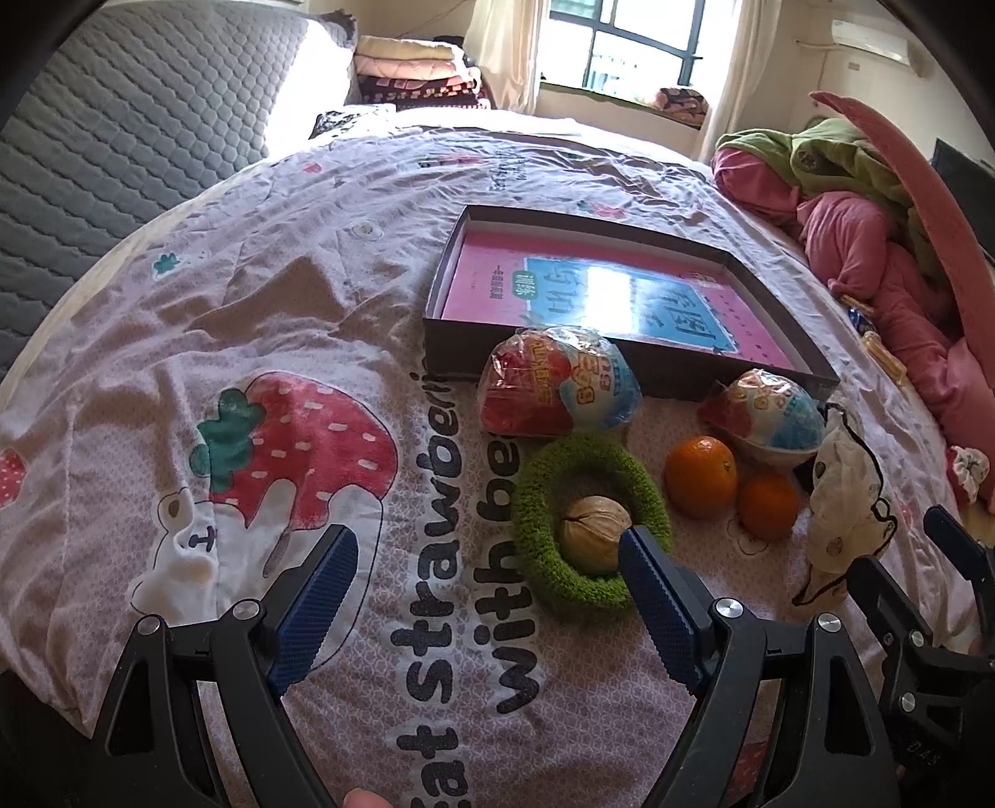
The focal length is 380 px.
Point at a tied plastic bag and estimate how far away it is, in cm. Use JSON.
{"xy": [551, 383], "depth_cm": 15.6}
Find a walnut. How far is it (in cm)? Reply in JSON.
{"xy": [592, 526], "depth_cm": 14.2}
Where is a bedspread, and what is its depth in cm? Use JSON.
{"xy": [240, 396], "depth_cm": 17.5}
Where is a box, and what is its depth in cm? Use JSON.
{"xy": [689, 318], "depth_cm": 27.8}
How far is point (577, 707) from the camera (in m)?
0.111
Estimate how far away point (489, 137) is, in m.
0.697
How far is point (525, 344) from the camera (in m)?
0.162
